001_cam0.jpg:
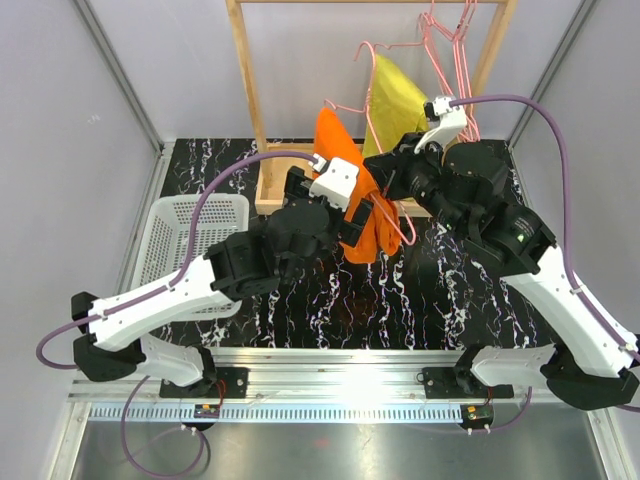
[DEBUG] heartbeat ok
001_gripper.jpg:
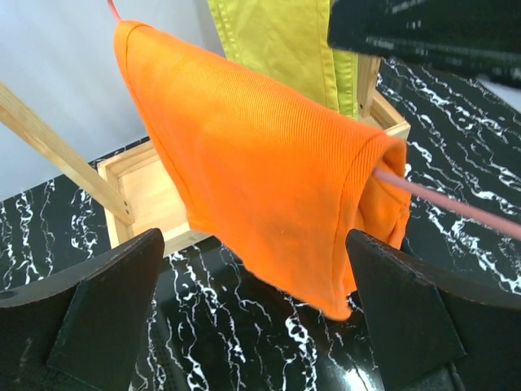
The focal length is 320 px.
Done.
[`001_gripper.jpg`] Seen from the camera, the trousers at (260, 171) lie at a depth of 0.190 m.
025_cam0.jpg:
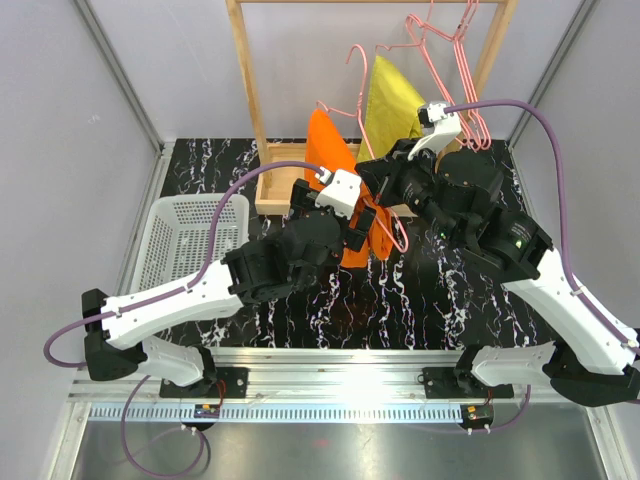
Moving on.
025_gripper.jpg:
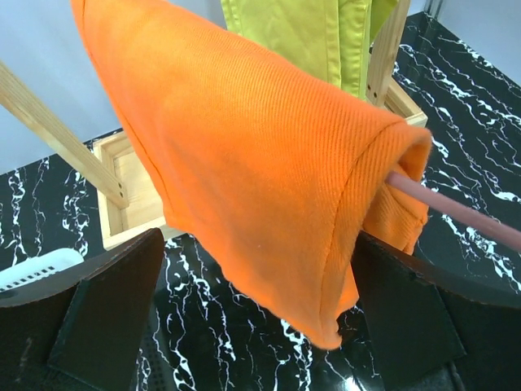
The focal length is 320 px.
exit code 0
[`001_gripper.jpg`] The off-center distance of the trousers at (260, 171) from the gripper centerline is 0.001 m to the right.
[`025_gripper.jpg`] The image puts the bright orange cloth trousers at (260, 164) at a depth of 0.122 m.
